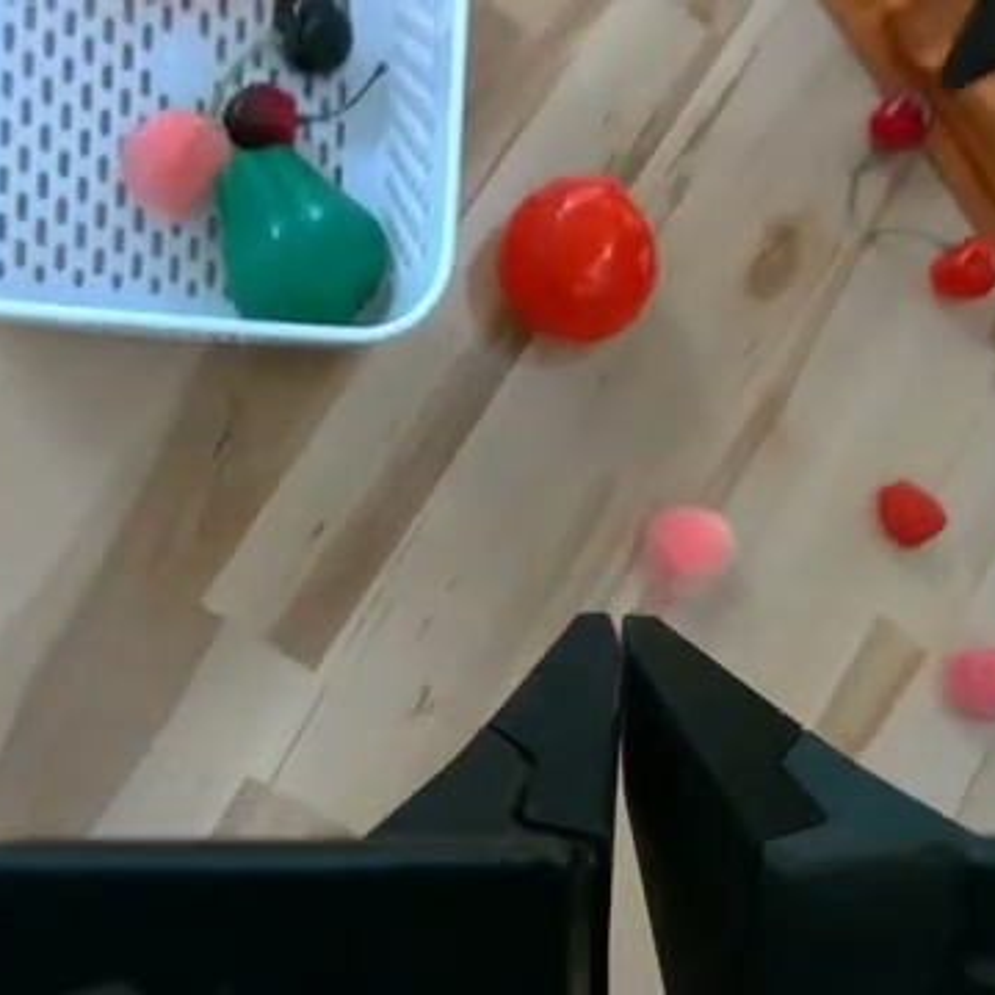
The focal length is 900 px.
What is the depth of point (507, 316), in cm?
32.1
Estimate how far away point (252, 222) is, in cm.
25.9
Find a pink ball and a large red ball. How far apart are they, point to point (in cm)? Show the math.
Pink ball: at (982, 673), depth ≈ 36.8 cm
Large red ball: at (579, 239), depth ≈ 28.9 cm
Gap across the image ≈ 23.0 cm
Depth gap = 36.8 - 28.9 = 7.9 cm
Total distance = √(gap across the image² + depth gap²) = √(23.0² + 7.9²) = 24.3 cm
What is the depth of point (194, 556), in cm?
29.1
